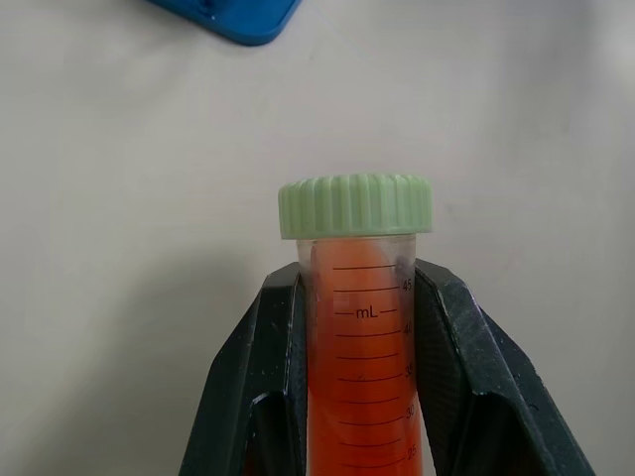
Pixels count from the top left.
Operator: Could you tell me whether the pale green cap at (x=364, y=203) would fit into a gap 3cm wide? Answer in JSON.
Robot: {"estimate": true}
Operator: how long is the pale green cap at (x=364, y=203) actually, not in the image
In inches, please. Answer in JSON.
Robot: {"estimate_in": 1.3}
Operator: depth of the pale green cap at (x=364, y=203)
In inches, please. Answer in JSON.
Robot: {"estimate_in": 3.0}
